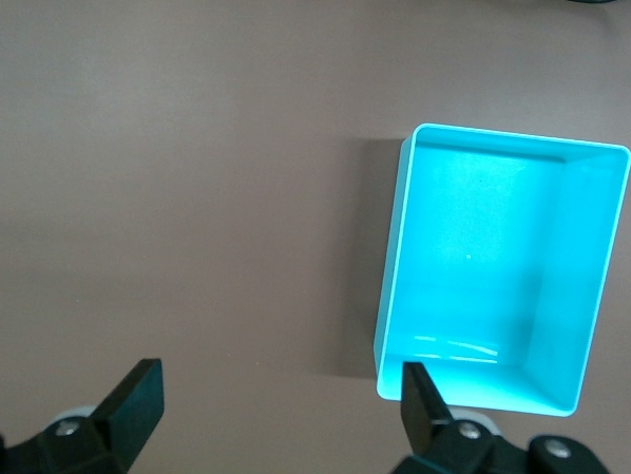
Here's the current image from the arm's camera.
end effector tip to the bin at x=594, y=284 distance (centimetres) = 42.7
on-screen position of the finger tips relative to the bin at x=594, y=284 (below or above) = below
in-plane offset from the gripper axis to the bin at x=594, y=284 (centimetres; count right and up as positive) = (32.3, -4.1)
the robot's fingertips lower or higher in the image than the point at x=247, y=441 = higher
